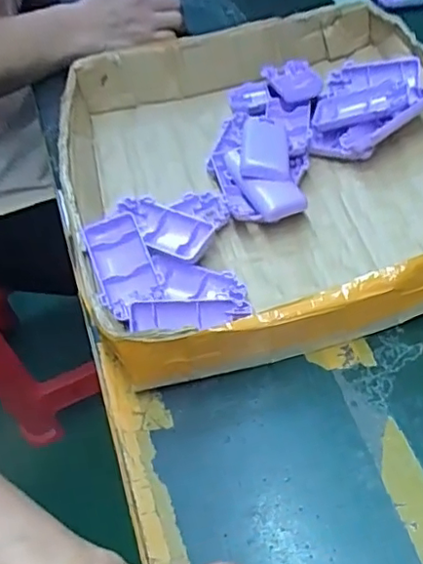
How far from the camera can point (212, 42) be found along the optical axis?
723 millimetres

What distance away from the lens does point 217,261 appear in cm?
54.0

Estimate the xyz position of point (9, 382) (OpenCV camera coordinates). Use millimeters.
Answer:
(-405, 224, 1255)

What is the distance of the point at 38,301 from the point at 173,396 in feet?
4.051

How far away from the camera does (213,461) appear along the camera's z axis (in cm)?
40.4

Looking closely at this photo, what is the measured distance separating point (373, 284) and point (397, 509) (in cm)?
16.2

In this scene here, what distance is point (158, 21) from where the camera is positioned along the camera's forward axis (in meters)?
0.831

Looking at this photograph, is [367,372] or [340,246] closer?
[367,372]

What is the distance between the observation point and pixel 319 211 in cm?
56.2

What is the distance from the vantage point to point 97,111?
2.462 feet

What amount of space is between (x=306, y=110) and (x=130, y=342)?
0.354 meters

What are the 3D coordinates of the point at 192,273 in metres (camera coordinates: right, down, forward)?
(-0.013, -0.001, 0.517)

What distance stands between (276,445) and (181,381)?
9.2 centimetres

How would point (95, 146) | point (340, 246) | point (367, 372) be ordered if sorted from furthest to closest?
1. point (95, 146)
2. point (340, 246)
3. point (367, 372)

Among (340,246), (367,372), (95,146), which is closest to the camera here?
(367,372)

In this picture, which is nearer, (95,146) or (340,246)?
(340,246)

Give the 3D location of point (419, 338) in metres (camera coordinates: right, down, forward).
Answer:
(0.168, 0.045, 0.442)

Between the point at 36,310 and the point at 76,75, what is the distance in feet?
3.328

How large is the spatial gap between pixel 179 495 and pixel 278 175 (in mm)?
301

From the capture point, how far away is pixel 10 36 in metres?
0.808

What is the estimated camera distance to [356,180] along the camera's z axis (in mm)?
595

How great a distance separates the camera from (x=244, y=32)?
0.723 metres
